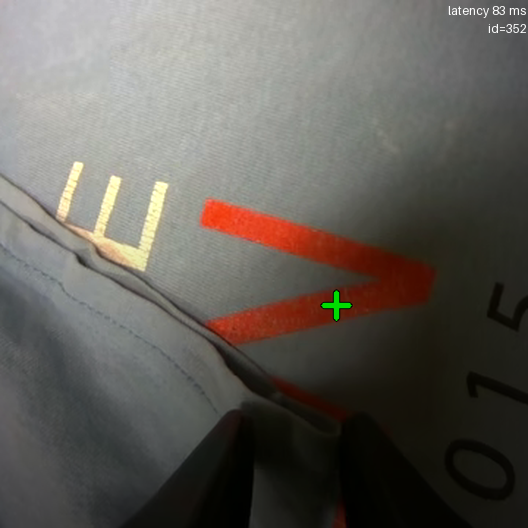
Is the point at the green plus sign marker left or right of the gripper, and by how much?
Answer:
Right: 9 millimeters.
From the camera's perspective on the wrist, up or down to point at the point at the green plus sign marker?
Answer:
Up.
